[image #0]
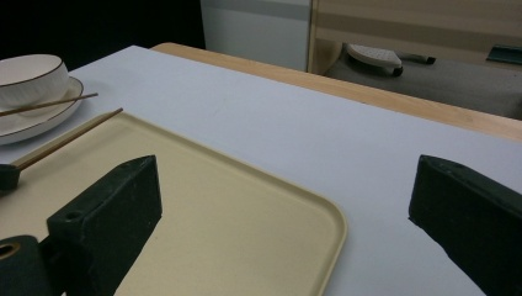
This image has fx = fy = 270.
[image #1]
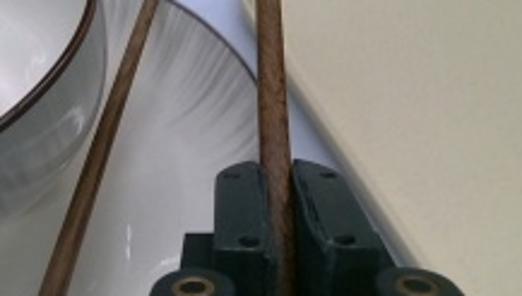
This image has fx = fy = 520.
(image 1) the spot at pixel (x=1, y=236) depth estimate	6.1 inches.
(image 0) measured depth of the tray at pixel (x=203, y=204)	10.9 inches.
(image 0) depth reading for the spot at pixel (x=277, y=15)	55.2 inches.
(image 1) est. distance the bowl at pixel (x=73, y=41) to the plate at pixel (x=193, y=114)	2.8 inches.
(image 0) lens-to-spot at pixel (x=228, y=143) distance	13.8 inches.
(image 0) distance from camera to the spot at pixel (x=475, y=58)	44.6 inches.
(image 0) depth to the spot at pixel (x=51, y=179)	12.1 inches.
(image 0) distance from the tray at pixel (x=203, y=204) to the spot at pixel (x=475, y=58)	53.9 inches.
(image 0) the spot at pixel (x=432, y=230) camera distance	3.4 inches.
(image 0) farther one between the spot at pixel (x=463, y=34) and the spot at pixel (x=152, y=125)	The spot at pixel (x=463, y=34).
